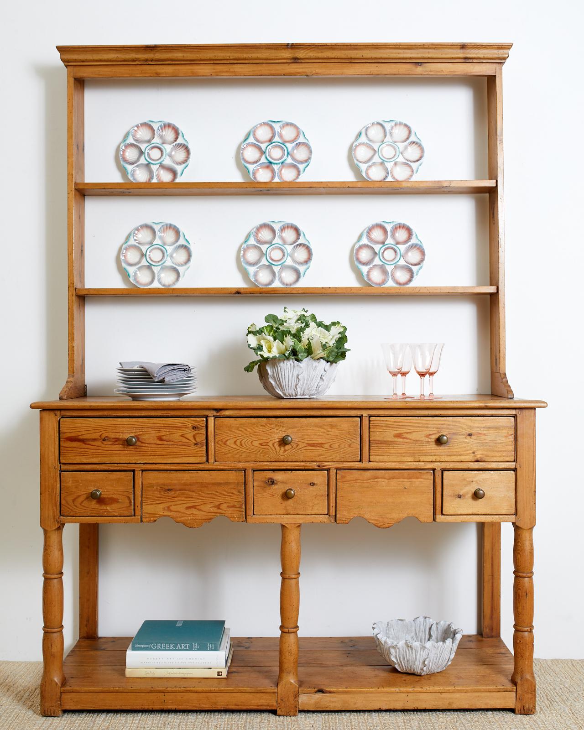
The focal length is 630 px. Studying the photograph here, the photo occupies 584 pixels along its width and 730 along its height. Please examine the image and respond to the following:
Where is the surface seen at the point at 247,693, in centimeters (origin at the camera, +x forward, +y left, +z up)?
(194, 14, -101)

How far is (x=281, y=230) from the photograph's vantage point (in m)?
2.37

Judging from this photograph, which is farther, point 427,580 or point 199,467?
point 427,580

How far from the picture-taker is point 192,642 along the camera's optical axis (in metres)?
2.02

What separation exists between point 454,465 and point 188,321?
1.11 m

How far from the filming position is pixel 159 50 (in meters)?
2.20

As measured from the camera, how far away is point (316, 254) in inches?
93.9

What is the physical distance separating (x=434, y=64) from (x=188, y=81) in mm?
910

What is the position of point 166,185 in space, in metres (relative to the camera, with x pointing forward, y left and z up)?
(2.23, 0.45, 0.64)

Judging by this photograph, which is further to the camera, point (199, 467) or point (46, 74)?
point (46, 74)

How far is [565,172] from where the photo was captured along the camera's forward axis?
2375 mm

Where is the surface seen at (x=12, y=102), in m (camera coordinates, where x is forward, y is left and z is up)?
(2.38, 1.06, 1.00)

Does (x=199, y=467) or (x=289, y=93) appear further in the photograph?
(x=289, y=93)

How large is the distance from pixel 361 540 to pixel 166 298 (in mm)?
1182

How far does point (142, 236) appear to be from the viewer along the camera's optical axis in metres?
2.38

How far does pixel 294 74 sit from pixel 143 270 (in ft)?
2.97

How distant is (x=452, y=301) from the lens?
2.39 meters

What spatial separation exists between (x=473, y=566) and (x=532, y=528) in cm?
54

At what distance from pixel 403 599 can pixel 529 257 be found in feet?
4.56

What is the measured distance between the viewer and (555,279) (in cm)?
239

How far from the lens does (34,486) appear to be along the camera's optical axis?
2402 mm
